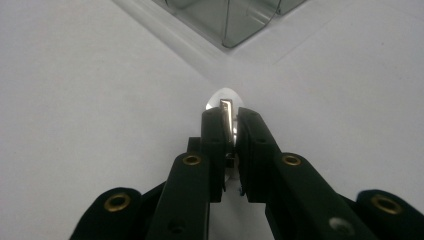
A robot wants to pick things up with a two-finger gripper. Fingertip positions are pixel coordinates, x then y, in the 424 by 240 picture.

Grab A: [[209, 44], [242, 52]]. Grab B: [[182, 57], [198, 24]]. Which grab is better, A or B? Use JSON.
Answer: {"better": "A", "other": "misses"}

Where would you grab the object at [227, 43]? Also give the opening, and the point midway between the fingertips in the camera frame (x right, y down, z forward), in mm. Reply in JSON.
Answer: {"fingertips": [[221, 64], [231, 30]], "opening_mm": 36, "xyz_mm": [10, -51, 152]}

